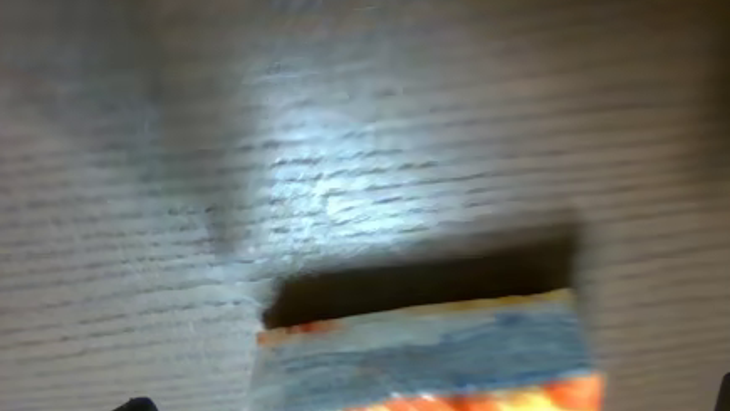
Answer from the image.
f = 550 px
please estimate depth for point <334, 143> approximately 10.5 centimetres
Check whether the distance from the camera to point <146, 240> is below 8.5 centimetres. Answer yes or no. no
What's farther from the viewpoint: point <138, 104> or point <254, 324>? point <254, 324>
